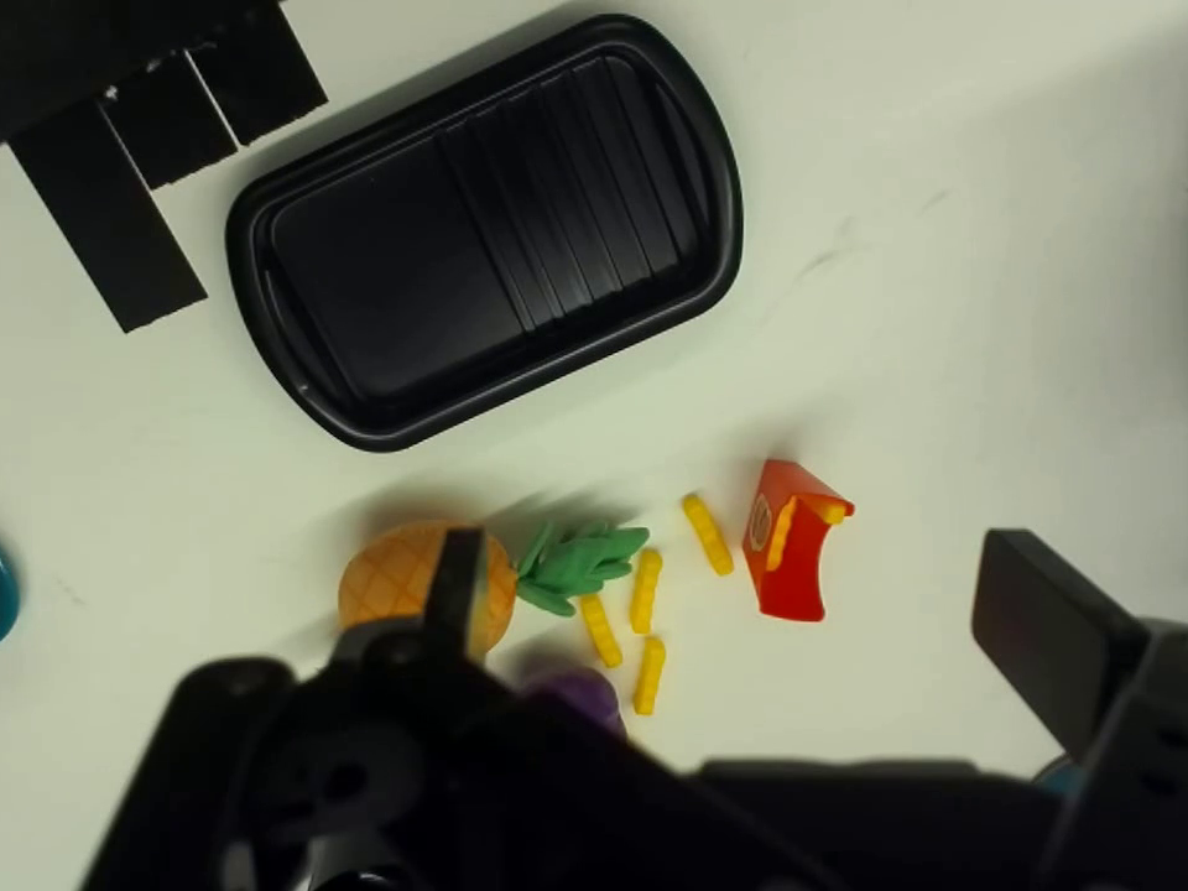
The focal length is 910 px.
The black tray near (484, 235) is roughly 15.6 centimeters across.
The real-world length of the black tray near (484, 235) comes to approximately 26.4 centimeters.
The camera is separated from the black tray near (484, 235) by 47.4 centimeters.
